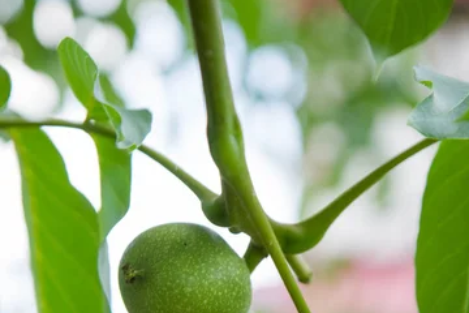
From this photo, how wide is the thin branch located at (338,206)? 5 mm
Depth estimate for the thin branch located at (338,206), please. 425 mm
